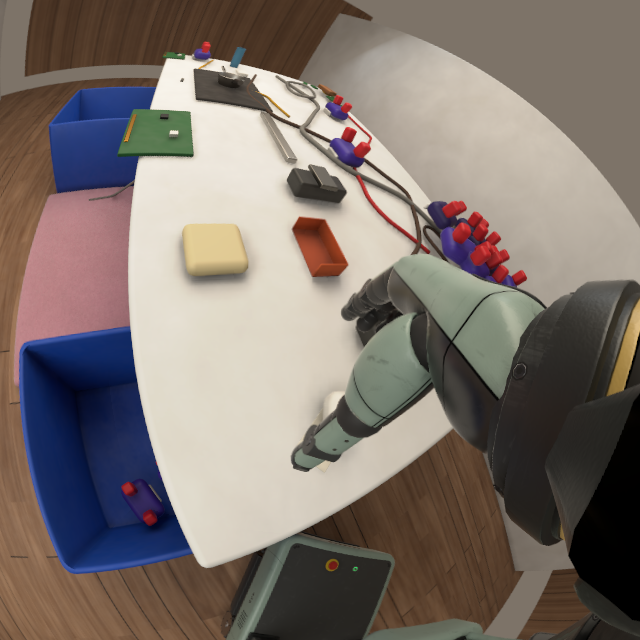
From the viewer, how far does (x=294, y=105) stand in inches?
38.64

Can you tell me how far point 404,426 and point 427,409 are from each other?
75 millimetres

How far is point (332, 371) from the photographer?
1.358ft

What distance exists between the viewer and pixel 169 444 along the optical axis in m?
0.257

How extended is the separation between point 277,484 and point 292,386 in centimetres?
13.6

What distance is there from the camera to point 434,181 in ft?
5.450

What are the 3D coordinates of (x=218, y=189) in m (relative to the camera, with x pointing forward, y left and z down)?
(0.486, 0.207, -0.266)

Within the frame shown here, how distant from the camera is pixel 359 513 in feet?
3.334

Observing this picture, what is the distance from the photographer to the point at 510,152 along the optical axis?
3.808ft

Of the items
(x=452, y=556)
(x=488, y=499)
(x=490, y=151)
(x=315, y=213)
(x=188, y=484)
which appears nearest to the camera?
(x=188, y=484)

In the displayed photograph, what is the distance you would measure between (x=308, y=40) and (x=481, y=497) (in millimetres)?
6106

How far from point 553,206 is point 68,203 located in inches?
105.15

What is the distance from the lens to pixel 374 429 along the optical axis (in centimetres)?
10.5

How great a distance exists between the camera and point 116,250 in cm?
99.3

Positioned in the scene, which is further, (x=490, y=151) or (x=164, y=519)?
(x=490, y=151)

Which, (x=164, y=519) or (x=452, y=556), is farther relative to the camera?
(x=452, y=556)

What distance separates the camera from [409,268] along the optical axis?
11.3 centimetres

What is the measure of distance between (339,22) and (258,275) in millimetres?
3900

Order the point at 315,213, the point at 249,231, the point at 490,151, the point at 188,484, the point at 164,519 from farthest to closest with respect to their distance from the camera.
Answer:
1. the point at 490,151
2. the point at 164,519
3. the point at 315,213
4. the point at 249,231
5. the point at 188,484

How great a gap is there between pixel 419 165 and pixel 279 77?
46.25 inches

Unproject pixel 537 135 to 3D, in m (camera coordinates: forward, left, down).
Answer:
(0.979, -1.287, -1.092)

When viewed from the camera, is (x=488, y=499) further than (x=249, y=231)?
Yes

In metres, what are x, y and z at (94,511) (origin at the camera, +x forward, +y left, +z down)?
(0.496, 0.715, 0.607)
